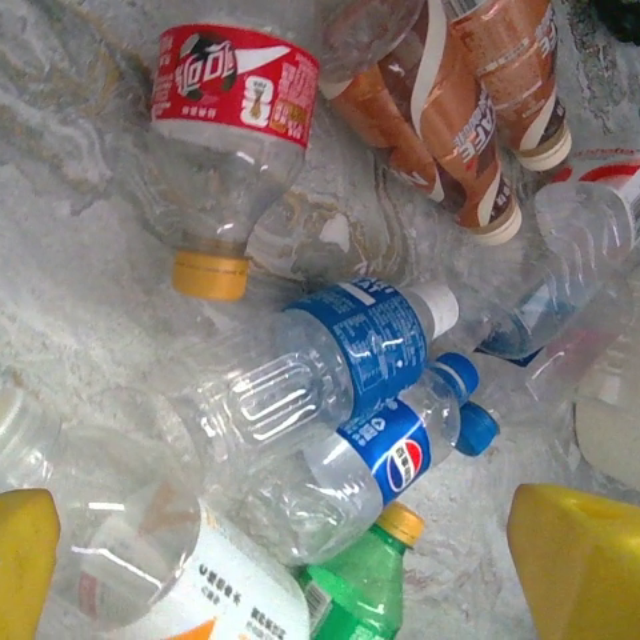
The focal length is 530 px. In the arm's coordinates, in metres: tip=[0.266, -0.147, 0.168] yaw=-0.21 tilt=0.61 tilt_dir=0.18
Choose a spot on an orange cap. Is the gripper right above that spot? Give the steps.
Orange cap: at (210, 276)
Where the gripper would land: (81, 334)
Offset right in the picture ~ 0.040 m
Offset up in the picture ~ 0.027 m
Picture right, in the arm's axes = (cos(yaw), sin(yaw)) = (cos(-0.21), sin(-0.21)) = (0.978, -0.208)
Picture up, in the arm's axes = (-sin(yaw), cos(yaw)) = (0.208, 0.978)
Move = offset right * picture right + offset up * picture up = 0.040 * (0.978, -0.208) + 0.027 * (0.208, 0.978) = (0.045, 0.018) m
New position = tip + move = (0.266, -0.147) + (0.045, 0.018) = (0.311, -0.129) m
Length of the move = sqrt(0.045**2 + 0.018**2) = 0.048 m
Lined up (within 0.02 m)? 0.048 >= 0.02, so no
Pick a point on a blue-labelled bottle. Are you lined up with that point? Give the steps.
Blue-labelled bottle: at (340, 355)
Where the gripper would land: (81, 334)
Offset right in the picture ~ 0.093 m
Offset up in the picture ~ -0.010 m
Picture right, in the arm's axes = (cos(yaw), sin(yaw)) = (cos(-0.21), sin(-0.21)) = (0.978, -0.208)
Picture up, in the arm's axes = (-sin(yaw), cos(yaw)) = (0.208, 0.978)
Move = offset right * picture right + offset up * picture up = 0.093 * (0.978, -0.208) + (-0.010) * (0.208, 0.978) = (0.089, -0.029) m
New position = tip + move = (0.266, -0.147) + (0.089, -0.029) = (0.355, -0.176) m
Length of the move = sqrt(0.089**2 + (-0.029)**2) = 0.094 m
Lined up (within 0.02 m)? 0.094 >= 0.02, so no
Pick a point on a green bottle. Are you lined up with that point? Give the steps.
Green bottle: at (366, 594)
Where the gripper would land: (81, 334)
Offset right in the picture ~ 0.129 m
Offset up in the picture ~ -0.159 m
Picture right, in the arm's axes = (cos(yaw), sin(yaw)) = (cos(-0.21), sin(-0.21)) = (0.978, -0.208)
Picture up, in the arm's axes = (-sin(yaw), cos(yaw)) = (0.208, 0.978)
Move = offset right * picture right + offset up * picture up = 0.129 * (0.978, -0.208) + (-0.159) * (0.208, 0.978) = (0.093, -0.182) m
New position = tip + move = (0.266, -0.147) + (0.093, -0.182) = (0.359, -0.329) m
Length of the move = sqrt(0.093**2 + (-0.182)**2) = 0.204 m
Lined up (within 0.02 m)? 0.204 >= 0.02, so no
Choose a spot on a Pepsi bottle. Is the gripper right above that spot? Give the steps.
Pepsi bottle: at (402, 459)
Where the gripper would land: (81, 334)
Offset right in the picture ~ 0.137 m
Offset up in the picture ~ -0.072 m
Picture right, in the arm's axes = (cos(yaw), sin(yaw)) = (cos(-0.21), sin(-0.21)) = (0.978, -0.208)
Picture up, in the arm's axes = (-sin(yaw), cos(yaw)) = (0.208, 0.978)
Move = offset right * picture right + offset up * picture up = 0.137 * (0.978, -0.208) + (-0.072) * (0.208, 0.978) = (0.119, -0.099) m
New position = tip + move = (0.266, -0.147) + (0.119, -0.099) = (0.385, -0.246) m
Length of the move = sqrt(0.119**2 + (-0.099)**2) = 0.155 m
Lined up (within 0.02 m)? 0.155 >= 0.02, so no
